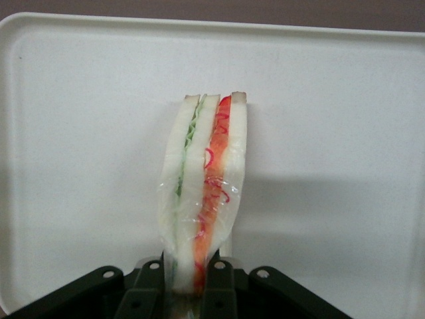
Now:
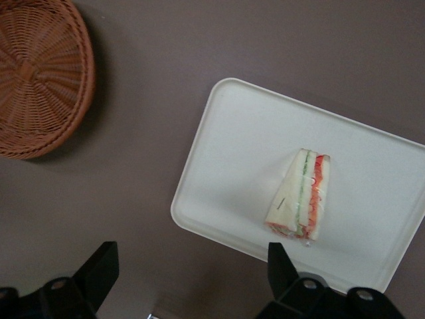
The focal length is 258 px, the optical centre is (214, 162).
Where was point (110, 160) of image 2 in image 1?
out of view
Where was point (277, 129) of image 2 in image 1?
[143, 89]
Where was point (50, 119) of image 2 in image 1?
out of view
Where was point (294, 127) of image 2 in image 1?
[172, 76]
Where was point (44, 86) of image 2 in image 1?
out of view
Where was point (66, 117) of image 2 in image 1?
out of view
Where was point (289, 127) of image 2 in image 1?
[162, 79]
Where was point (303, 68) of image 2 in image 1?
out of view
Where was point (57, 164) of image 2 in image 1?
out of view
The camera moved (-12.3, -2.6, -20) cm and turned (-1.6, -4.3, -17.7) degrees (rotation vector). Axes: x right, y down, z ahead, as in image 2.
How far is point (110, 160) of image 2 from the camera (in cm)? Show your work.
Match in image 1: out of view, so can't triangulate
Depth by eye ~ 45.8 cm
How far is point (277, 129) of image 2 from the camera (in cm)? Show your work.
Match in image 1: (143, 89)
Lens distortion: small
Corrected for the turn = (143, 89) rotated by (1.6, 4.3, 17.7) degrees = (189, 67)
Parallax in x = 189 - 277 = -88 px
Pixels from centre = 189 - 214 = -25 px
Depth = (focal length * move right - pixels from centre * move ahead) / parallax = (258 * (-12.3) - (-25) * (-20)) / (-88) = (-3173.4 - 500) / (-88) = -3673.4 / (-88) = 41.7 cm
